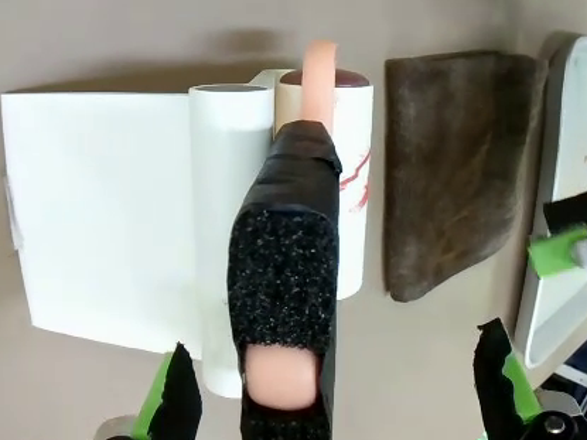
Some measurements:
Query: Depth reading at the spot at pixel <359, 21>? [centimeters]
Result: 28 centimetres
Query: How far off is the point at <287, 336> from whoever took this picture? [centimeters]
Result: 10 centimetres
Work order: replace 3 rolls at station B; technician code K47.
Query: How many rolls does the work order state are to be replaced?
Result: 3 rolls
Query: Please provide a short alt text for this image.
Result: A black textured object with pink parts is seen in front of white cylinders, a white sheet and a brown cloth.
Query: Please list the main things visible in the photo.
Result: White sheet, two white cylinders, dark brown cloth, white tray edge, black textured object with pink parts, green and black gripper fingers
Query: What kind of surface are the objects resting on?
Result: The objects rest on a plain, flat beige surface.
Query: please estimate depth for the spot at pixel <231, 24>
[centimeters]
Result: 23 centimetres
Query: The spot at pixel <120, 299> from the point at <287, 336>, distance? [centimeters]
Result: 11 centimetres
